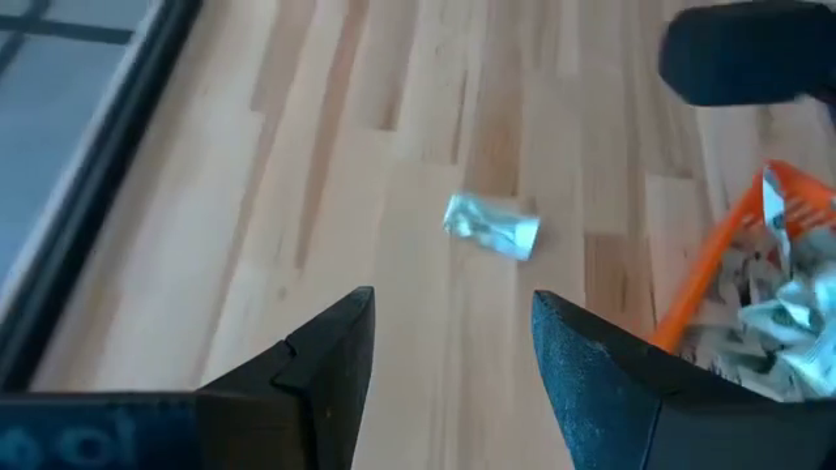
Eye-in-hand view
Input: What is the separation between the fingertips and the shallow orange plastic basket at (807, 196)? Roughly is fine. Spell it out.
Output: twenty-five centimetres
